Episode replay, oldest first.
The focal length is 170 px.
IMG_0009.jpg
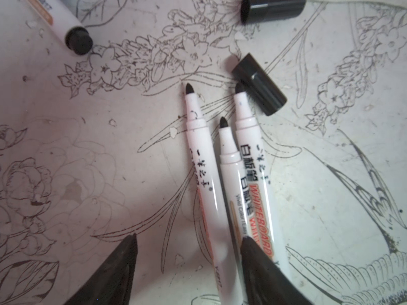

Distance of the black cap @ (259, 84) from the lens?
0.099 m
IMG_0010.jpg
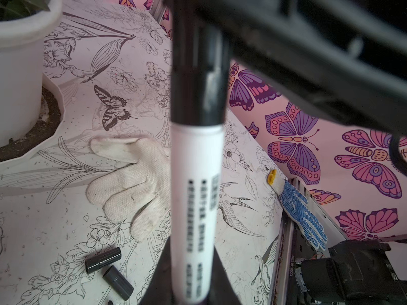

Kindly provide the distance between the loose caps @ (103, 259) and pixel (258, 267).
0.269 m
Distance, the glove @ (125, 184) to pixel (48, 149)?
0.101 m
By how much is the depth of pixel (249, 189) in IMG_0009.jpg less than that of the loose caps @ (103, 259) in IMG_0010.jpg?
0.073 m
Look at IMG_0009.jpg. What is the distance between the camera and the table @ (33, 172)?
0.092 m
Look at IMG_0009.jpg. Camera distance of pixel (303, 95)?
0.115 m
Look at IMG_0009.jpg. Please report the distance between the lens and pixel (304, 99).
0.115 m
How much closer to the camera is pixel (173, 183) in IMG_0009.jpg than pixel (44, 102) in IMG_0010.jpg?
0.111 m
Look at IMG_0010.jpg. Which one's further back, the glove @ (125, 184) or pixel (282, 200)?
Pixel (282, 200)
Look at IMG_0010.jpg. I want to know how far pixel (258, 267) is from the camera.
0.326 m
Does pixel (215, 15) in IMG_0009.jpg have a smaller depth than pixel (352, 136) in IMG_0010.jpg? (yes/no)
Yes
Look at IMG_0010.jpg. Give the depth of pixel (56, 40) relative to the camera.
0.278 m
